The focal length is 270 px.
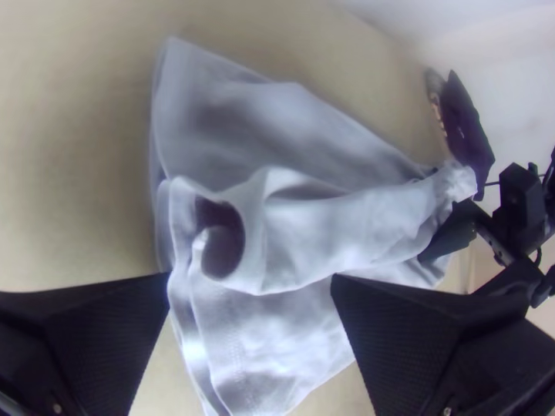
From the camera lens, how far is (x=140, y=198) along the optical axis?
108 mm

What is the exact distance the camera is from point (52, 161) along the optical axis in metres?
0.081

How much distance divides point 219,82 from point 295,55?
0.091 m

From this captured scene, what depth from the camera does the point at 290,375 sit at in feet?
0.403

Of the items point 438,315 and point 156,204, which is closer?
point 438,315

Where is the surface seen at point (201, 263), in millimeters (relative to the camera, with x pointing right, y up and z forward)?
(-29, -21, 97)

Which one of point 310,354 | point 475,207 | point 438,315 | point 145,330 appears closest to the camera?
point 438,315

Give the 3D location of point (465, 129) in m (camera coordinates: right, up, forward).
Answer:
(0.468, 0.191, 0.513)

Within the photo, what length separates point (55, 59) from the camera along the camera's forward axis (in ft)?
0.261

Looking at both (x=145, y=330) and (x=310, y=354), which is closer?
(x=145, y=330)

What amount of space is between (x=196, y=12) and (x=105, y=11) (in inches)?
2.45

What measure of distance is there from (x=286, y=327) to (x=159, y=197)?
0.084 metres

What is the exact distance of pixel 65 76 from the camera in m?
0.084

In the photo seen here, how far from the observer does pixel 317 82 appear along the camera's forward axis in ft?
0.684

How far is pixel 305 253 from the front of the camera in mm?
119

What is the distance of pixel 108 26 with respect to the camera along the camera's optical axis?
98 mm

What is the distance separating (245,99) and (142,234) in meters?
0.094

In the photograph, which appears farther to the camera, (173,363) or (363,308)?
(173,363)

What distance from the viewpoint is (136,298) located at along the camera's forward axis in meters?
0.071

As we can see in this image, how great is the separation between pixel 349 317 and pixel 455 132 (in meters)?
0.636

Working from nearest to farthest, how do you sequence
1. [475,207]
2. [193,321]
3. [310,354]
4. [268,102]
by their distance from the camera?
[193,321] < [310,354] < [268,102] < [475,207]

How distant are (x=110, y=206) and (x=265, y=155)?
0.275ft

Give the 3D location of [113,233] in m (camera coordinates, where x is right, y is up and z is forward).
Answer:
(-0.069, -0.011, 0.098)
